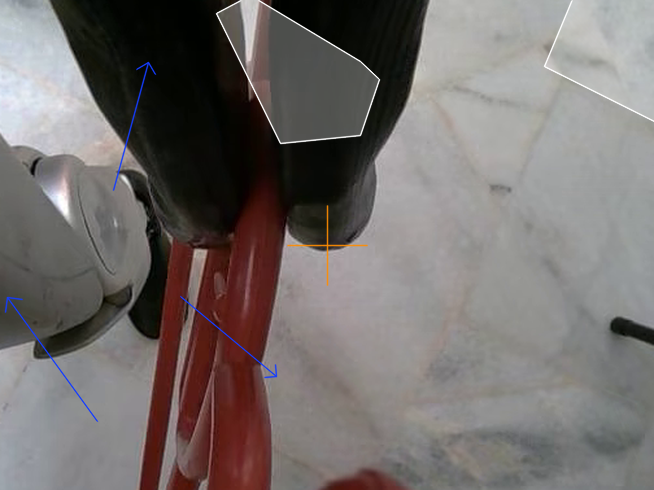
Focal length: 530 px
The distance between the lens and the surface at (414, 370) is 65 centimetres.
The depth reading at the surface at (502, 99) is 75 centimetres.
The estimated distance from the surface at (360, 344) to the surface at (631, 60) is 62 centimetres.
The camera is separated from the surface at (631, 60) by 83 centimetres.
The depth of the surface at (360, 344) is 64 centimetres.
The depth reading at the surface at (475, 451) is 65 centimetres.
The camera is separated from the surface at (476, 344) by 68 centimetres.
